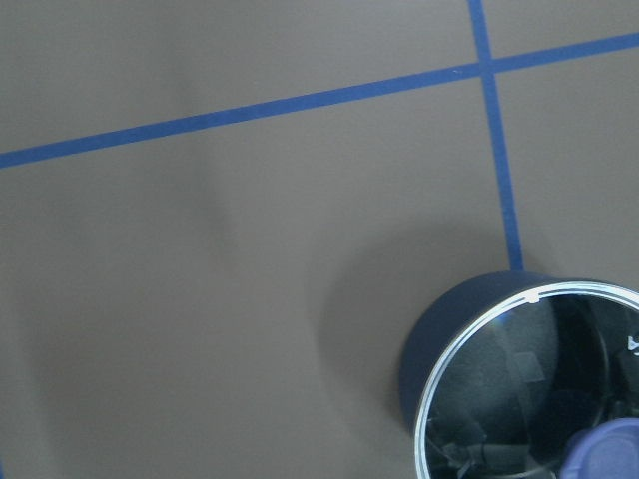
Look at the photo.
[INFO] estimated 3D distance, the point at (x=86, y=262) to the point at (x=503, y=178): 12.1 in
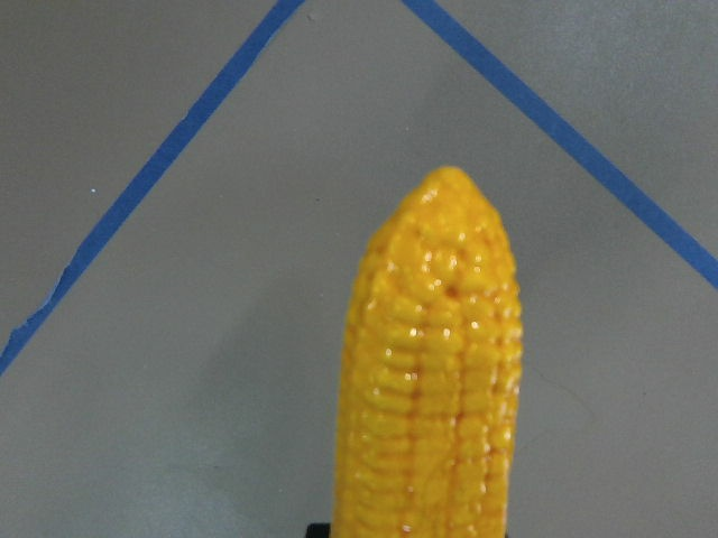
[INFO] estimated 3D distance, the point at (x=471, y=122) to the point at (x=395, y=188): 1.9 in
